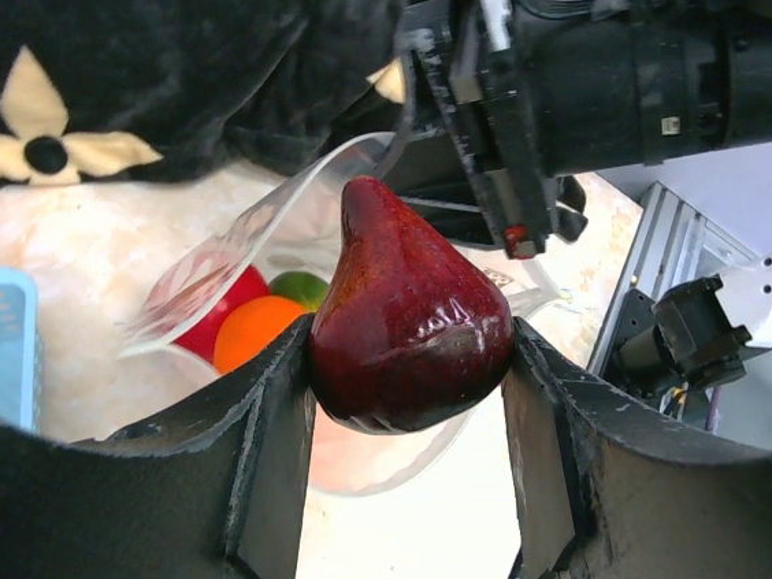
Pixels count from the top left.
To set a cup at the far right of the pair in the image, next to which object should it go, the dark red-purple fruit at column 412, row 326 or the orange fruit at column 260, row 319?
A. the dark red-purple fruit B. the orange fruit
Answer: A. the dark red-purple fruit
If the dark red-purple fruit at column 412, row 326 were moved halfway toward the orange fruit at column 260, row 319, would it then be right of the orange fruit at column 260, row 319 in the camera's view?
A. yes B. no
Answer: A. yes
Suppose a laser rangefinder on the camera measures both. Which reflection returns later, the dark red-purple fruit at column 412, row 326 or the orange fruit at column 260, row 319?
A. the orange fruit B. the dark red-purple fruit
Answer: A. the orange fruit
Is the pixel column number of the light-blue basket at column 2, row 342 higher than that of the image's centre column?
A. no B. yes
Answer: A. no
